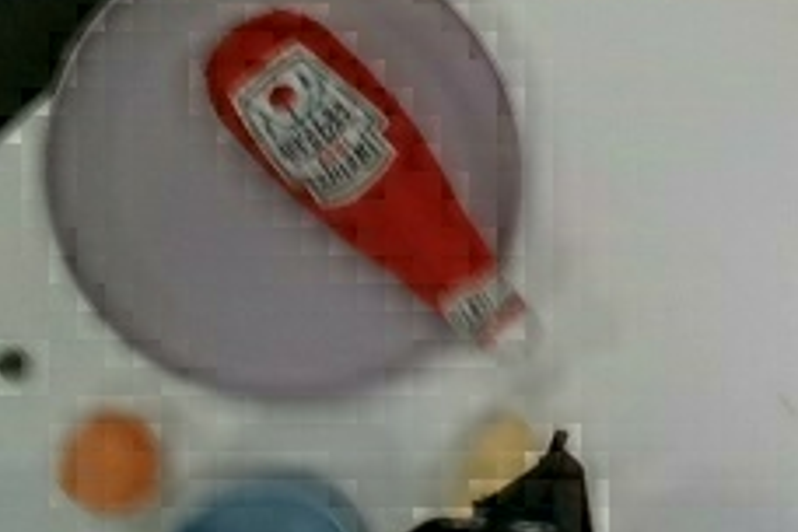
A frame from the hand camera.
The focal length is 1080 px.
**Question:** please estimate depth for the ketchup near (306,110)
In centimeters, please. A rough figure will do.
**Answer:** Approx. 52 centimeters.

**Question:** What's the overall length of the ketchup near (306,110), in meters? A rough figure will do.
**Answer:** Approx. 0.20 meters.

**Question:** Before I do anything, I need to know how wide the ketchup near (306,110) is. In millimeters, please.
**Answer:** Approx. 64 millimeters.

